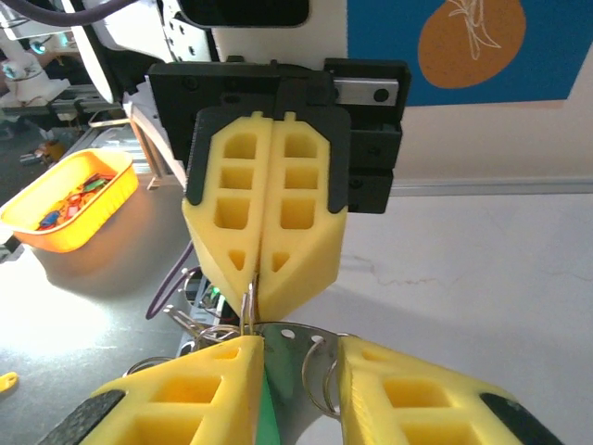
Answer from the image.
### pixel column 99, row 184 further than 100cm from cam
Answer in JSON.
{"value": false}

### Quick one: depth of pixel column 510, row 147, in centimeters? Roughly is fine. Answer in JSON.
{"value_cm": 71}

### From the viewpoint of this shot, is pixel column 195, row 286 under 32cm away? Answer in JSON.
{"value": false}

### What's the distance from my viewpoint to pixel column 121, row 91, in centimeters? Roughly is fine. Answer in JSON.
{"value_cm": 42}

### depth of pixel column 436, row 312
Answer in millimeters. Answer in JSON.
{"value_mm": 501}

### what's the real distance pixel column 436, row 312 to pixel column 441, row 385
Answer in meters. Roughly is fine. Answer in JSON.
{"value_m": 0.47}

